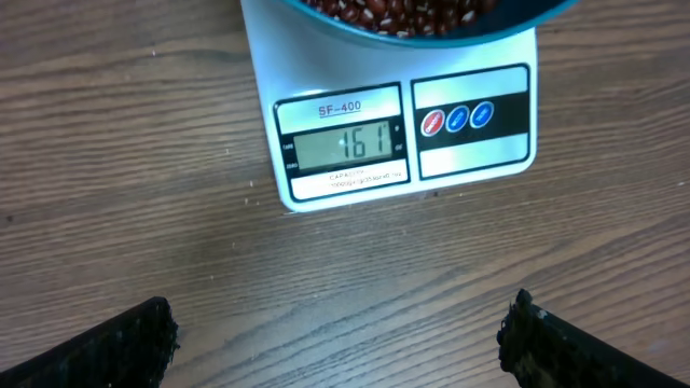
> How far is the white scale at (473, 151) from where the picture was taken? Answer in mm.
It's 201 millimetres away.
> Tell me if pixel (432, 79) is beyond 86 millimetres from the camera. (Y/N)
Y
> Of pixel (480, 51) and pixel (437, 23), is the latter farther from the camera? (Y/N)
N
> State how much farther from the camera pixel (334, 277) is than pixel (304, 74). Answer in mm.
Around 41 millimetres, I think.
> Is pixel (217, 155) less than 100 millimetres out from the lens? (Y/N)
N
> Is pixel (593, 19) in excess of 90 millimetres from the lens? (Y/N)
Y
